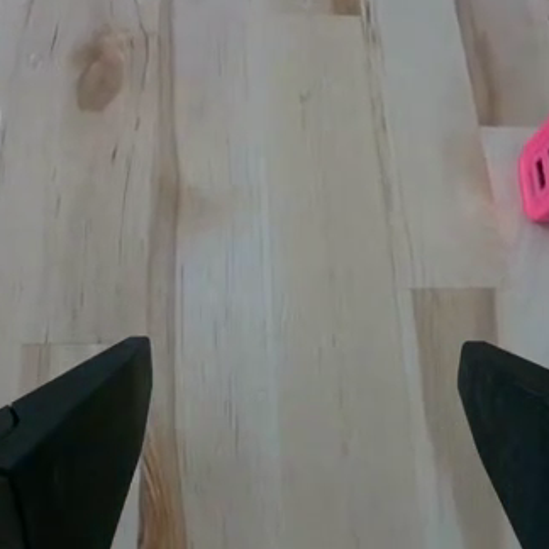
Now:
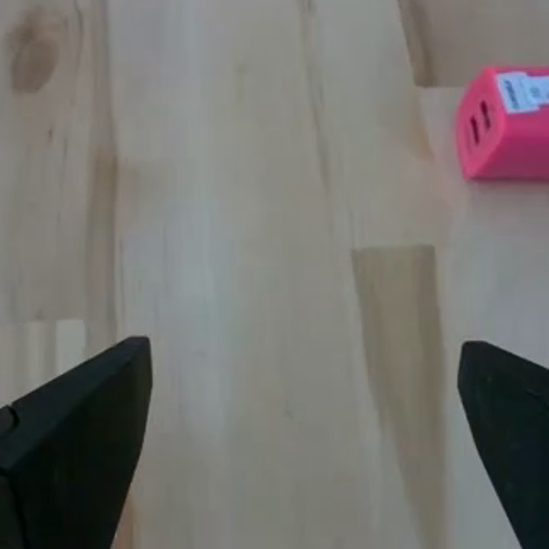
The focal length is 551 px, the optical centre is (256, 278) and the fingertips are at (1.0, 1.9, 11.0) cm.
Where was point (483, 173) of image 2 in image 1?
out of view
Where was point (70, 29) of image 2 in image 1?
[136, 48]
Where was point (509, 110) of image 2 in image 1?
out of view
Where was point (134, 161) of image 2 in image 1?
[197, 187]
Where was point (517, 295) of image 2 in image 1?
out of view
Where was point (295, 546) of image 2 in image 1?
out of view
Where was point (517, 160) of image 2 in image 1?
out of view
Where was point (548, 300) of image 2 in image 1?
out of view
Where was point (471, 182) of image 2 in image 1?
[534, 226]
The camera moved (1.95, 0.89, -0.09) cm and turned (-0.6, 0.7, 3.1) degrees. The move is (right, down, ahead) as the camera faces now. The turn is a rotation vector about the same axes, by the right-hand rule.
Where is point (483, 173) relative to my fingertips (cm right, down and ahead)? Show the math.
In image 1: out of view, so can't triangulate
Depth ~ 20.7 cm
Right of the camera = (x - centre x) * depth / focal length = (483 - 256) * 20.7 / 551 = 8.5 cm
Down from the camera = (y - centre y) * depth / focal length = (173 - 278) * 20.7 / 551 = -3.9 cm
From the fingertips = (right, down, depth) - fingertips = (8.5, -3.9, 20.7) - (1.0, 1.9, 11.0) = (7.5, -5.8, 9.7) cm
Between the fingers? no
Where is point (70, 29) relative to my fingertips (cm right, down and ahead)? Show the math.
In image 1: (136, 48)
Lens distortion: small
With the camera's turn undone = (136, 48) rotated by (0.6, -0.7, -3.1) degrees = (116, 48)
Parallax in x = 116 - 70 = 46 px
Pixels from centre = 116 - 256 = -140 px
Depth = (focal length * move right - pixels from centre * move ahead) / parallax = (551 * 1.95 - (-140) * (-0.09)) / 46 = (1074.45 - 12.6) / 46 = 1061.85 / 46 = 23.1 cm
Right of the camera ~ -7.9 cm
Down from the camera ~ -10.5 cm
From the fingertips = (right, down, depth) - fingertips = (-7.9, -10.5, 23.1) - (1.0, 1.9, 11.0) = (-8.9, -12.4, 12.1) cm
Between the fingers? no
